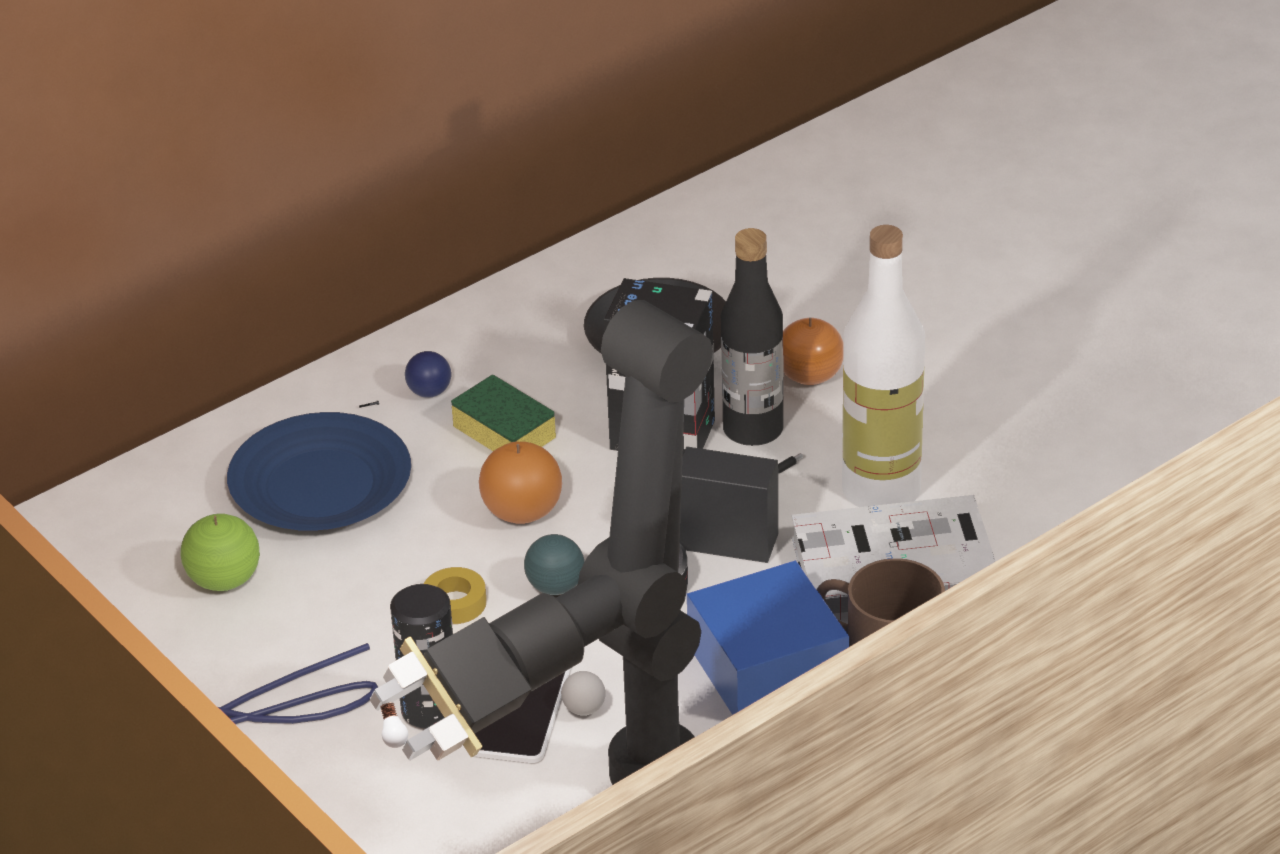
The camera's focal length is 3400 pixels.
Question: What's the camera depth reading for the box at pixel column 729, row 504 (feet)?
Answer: ~10.4ft

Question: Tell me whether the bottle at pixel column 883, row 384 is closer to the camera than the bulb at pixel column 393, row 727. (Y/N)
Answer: N

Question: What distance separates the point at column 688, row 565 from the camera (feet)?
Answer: ~10.5ft

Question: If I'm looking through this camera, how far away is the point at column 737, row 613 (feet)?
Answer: ~10.0ft

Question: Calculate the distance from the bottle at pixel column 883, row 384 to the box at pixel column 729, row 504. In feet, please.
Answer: ~0.6ft

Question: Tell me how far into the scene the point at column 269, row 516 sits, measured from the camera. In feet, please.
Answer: ~10.7ft

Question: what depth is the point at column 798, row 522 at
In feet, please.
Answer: ~10.5ft

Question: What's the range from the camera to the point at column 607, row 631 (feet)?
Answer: ~9.0ft

